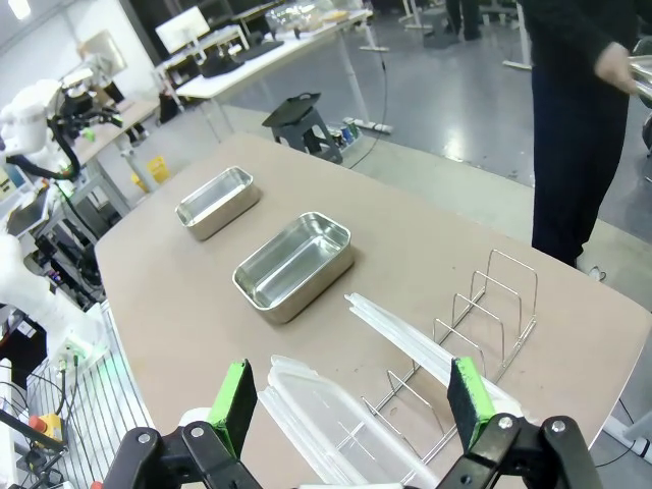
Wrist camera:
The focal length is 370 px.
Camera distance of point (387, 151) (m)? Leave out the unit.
2.394
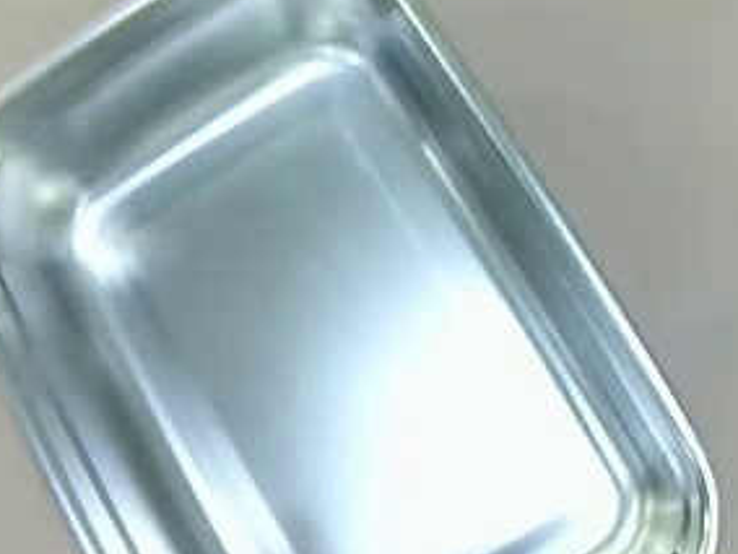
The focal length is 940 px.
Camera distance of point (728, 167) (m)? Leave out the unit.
0.250
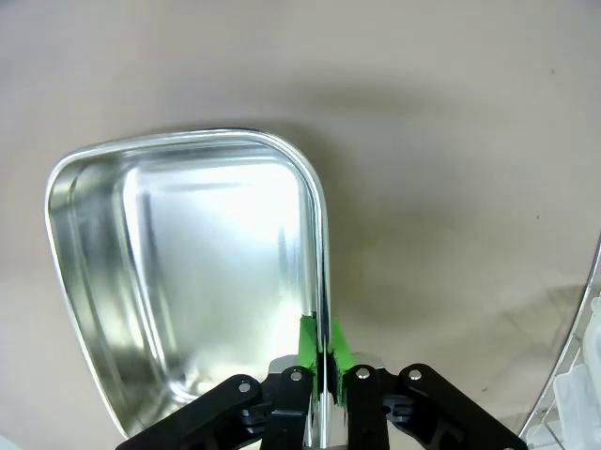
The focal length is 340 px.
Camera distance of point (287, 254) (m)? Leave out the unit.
0.168
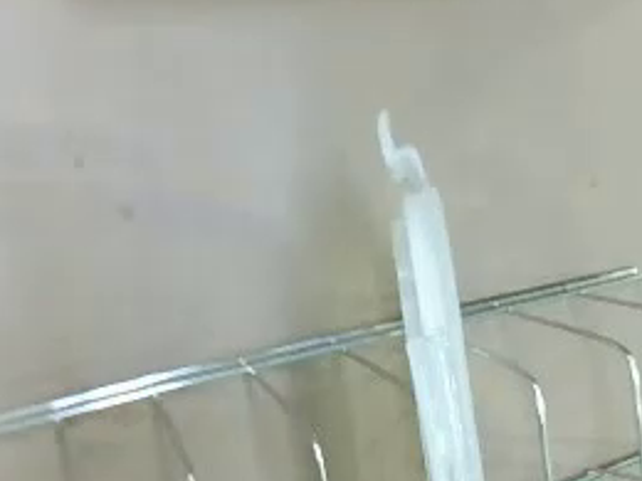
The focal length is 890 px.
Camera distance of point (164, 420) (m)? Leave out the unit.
0.333
